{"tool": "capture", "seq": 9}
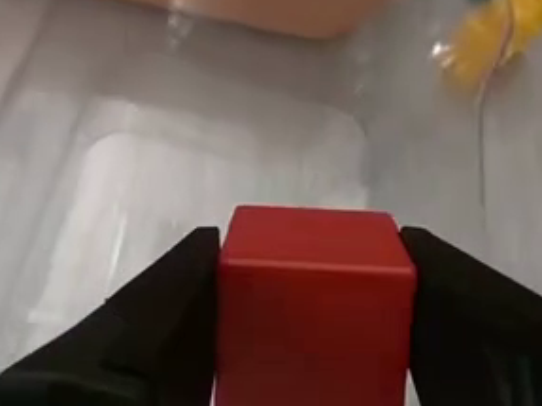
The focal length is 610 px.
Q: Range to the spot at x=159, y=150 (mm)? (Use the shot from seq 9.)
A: 291 millimeters
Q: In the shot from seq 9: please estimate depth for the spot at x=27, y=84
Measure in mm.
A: 285 millimeters
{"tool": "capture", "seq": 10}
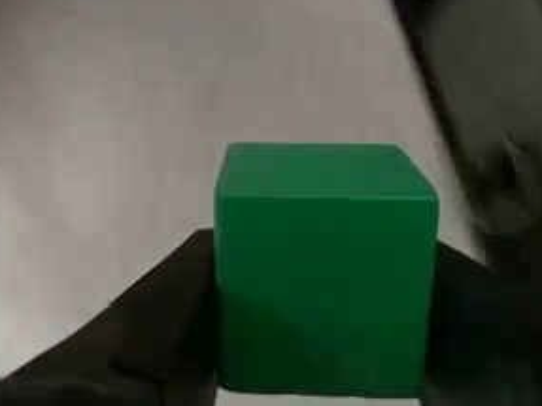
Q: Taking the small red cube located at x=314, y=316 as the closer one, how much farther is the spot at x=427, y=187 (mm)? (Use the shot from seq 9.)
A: 234 millimeters
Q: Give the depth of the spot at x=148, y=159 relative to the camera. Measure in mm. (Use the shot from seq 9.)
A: 287 millimeters
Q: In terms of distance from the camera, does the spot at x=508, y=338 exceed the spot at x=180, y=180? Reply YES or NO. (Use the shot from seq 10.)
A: NO
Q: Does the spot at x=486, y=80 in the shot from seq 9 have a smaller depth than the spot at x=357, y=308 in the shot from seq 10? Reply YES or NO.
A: NO
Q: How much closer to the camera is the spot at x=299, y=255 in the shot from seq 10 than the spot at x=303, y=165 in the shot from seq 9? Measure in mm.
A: 228 millimeters
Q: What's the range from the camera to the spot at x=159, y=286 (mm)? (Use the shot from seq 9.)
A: 81 millimeters
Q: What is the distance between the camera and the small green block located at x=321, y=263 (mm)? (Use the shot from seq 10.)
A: 83 millimeters
